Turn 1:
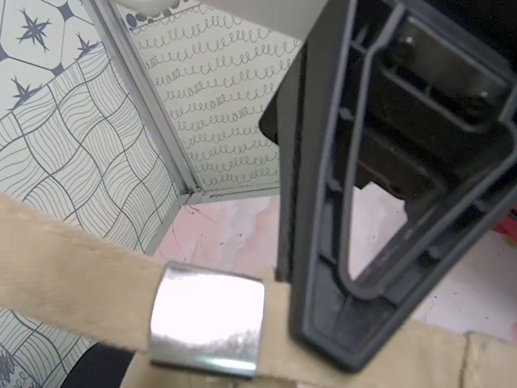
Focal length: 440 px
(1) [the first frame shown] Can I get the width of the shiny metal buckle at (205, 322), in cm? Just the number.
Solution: 2.1
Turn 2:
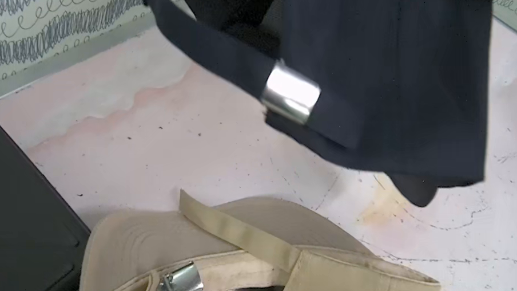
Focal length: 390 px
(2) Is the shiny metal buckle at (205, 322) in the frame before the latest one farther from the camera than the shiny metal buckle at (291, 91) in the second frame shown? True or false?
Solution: False.
